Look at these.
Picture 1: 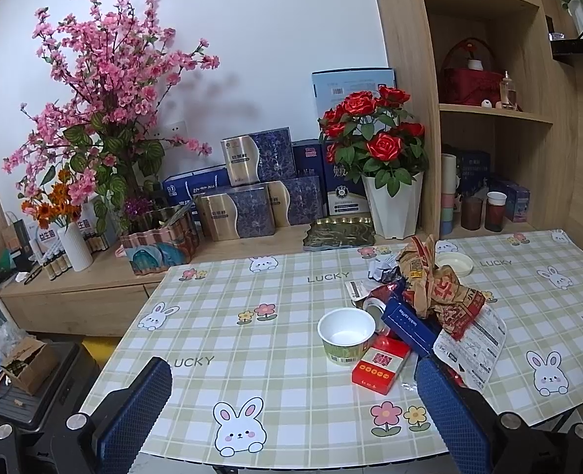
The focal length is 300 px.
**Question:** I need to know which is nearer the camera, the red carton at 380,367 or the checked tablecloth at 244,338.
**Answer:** red carton

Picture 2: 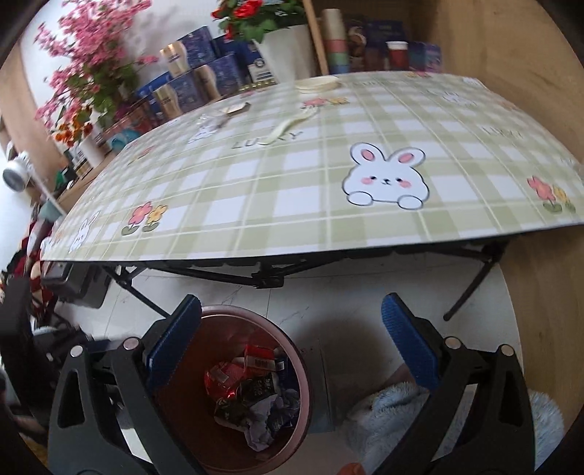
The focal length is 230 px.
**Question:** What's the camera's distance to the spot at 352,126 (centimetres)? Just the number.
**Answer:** 24.4

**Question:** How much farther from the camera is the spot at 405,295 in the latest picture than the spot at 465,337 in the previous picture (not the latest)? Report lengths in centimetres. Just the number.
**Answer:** 19.5

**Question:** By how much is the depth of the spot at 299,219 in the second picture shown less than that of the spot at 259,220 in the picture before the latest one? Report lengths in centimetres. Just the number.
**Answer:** 81.3

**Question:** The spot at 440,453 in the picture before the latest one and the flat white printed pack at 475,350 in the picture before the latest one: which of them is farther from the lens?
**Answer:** flat white printed pack at 475,350 in the picture before the latest one

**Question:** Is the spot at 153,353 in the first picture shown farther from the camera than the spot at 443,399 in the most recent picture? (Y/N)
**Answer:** Y

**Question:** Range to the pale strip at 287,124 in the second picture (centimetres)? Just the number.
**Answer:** 27.7

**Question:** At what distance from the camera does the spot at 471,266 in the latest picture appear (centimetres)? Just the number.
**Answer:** 55.4

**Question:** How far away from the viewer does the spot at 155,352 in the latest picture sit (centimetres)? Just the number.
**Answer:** 6.1

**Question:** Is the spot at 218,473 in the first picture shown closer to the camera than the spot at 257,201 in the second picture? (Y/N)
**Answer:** N

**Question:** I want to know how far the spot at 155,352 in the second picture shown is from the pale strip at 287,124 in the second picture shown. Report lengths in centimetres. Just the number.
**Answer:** 29.1

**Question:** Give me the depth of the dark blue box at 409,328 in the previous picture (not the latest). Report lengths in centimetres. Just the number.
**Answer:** 38.8

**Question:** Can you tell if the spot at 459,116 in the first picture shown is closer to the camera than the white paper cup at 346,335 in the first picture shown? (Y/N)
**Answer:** N

